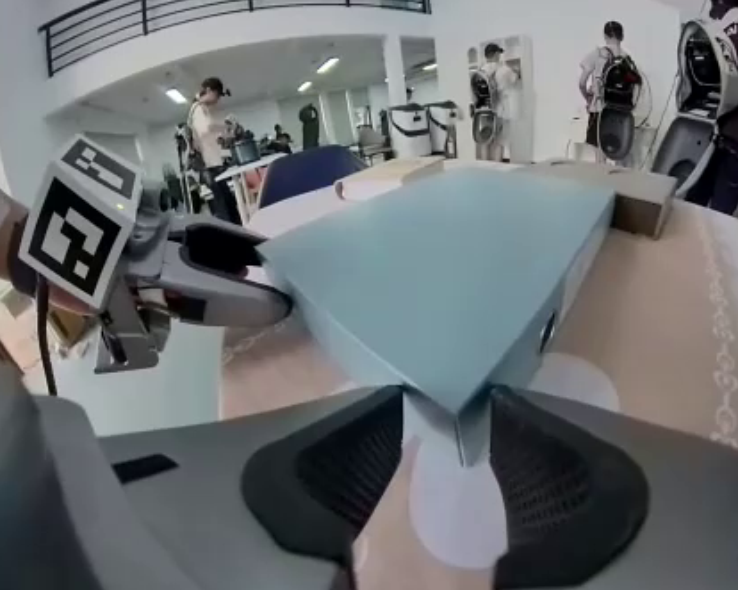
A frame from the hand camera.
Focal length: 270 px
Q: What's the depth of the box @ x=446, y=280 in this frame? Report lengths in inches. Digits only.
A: 5.7
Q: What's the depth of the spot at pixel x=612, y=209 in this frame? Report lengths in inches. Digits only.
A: 8.3
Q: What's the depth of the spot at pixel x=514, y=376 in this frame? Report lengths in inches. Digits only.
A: 4.5
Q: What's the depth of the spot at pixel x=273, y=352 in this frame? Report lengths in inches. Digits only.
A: 8.8
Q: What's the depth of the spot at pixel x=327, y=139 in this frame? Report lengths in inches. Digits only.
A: 254.0
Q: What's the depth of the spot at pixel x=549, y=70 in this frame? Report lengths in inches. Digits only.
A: 82.9
